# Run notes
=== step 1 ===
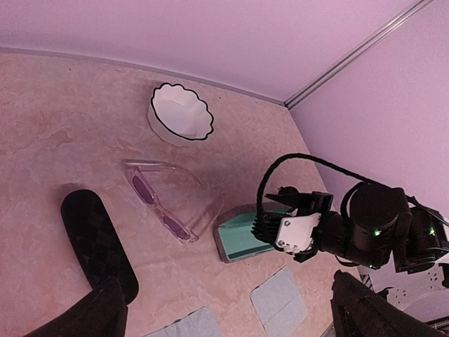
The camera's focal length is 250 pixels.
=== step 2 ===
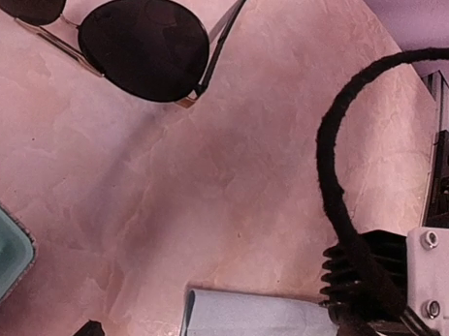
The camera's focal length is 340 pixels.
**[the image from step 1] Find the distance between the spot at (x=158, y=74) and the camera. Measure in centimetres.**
53.6 centimeters

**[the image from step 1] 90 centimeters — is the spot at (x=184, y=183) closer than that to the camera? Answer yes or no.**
Yes

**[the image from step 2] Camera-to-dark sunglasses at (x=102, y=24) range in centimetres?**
14.3 centimeters

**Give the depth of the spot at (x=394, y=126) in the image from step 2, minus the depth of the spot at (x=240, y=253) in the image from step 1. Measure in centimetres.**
-13.5 centimeters

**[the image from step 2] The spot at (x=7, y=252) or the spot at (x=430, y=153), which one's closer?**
The spot at (x=7, y=252)

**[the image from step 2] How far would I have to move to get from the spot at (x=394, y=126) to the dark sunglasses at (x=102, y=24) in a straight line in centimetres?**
27.5 centimeters

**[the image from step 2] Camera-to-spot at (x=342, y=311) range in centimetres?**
10.4 centimeters

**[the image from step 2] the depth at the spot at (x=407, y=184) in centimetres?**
29.6 centimeters

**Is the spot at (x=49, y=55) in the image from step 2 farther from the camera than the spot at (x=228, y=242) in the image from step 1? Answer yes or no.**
No

